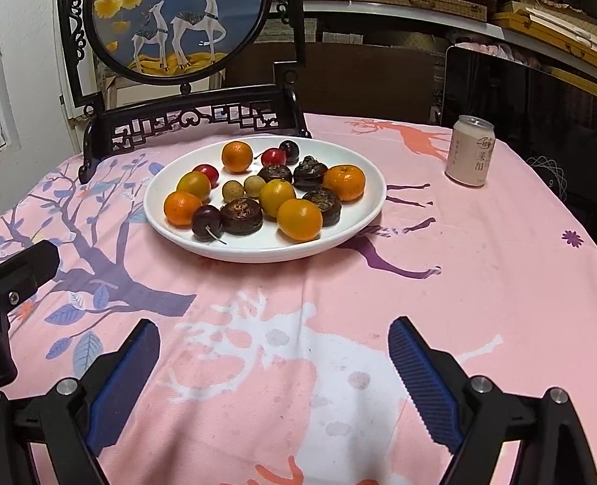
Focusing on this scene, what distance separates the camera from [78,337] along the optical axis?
0.625ft

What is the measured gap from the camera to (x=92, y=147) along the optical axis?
41.6cm

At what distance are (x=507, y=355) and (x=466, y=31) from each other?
123.0 centimetres

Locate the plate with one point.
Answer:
[353, 220]

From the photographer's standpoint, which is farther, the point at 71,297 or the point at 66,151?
the point at 66,151

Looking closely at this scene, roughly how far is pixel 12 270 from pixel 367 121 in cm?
61.5

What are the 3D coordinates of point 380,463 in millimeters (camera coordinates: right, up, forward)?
(48, -122, 135)

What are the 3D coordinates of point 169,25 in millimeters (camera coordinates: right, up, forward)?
(-196, 341, 366)

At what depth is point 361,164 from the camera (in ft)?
1.171

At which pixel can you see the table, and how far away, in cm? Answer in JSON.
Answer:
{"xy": [482, 301], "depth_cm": 22.3}

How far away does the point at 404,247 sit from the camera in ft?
0.925

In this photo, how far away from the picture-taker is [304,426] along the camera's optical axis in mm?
155

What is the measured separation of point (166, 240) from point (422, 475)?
289mm

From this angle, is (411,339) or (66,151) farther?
(66,151)

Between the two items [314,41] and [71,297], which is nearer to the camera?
[71,297]

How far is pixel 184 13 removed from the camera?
14.22 inches

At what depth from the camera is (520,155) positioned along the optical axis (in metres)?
0.950

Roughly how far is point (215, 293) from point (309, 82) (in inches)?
41.91

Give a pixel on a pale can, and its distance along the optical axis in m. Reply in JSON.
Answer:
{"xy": [472, 152], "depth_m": 0.354}

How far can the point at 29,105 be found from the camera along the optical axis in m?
0.829
